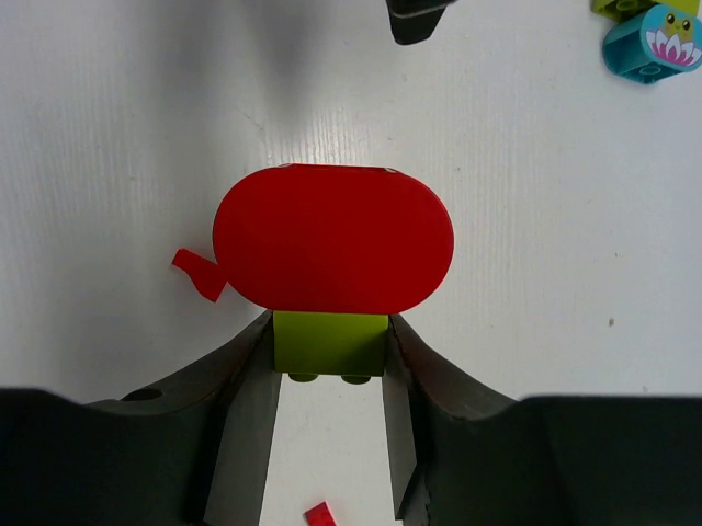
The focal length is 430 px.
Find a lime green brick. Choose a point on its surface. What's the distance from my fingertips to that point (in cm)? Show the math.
Where the fingertips would meet: pixel (333, 317), depth ≈ 14.9 cm
Lime green brick: pixel (330, 344), depth ≈ 12.4 cm
Forward = object depth - fingertip depth = 12.4 - 14.9 = -2.5 cm
Right of the fingertips ≈ 0.0 cm
Down from the fingertips ≈ 0.5 cm
Total distance = sqrt(forward^2 + right^2 + down^2) = sqrt((-2.5)^2 + 0.0^2 + 0.5^2) = 2.5 cm
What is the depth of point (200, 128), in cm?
25.1
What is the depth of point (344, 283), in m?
0.115
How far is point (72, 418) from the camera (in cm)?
4.0
